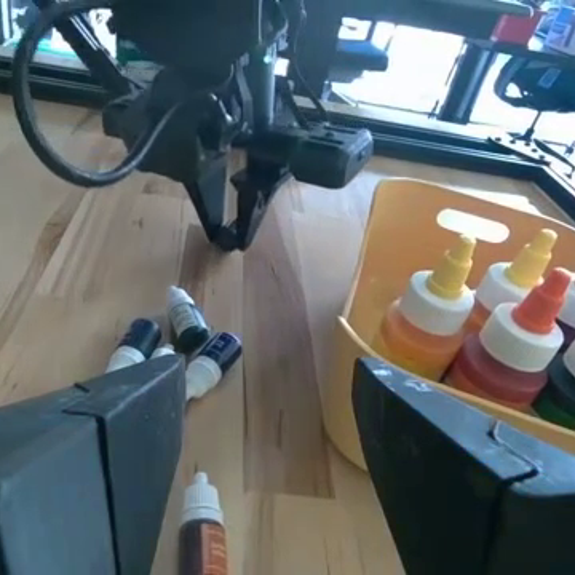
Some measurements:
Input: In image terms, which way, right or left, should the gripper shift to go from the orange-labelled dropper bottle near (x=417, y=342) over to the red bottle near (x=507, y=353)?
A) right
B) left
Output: A) right
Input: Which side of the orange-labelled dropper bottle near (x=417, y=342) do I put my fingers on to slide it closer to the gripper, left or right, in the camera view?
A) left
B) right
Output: B) right
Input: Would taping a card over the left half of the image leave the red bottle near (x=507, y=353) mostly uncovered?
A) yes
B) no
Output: A) yes
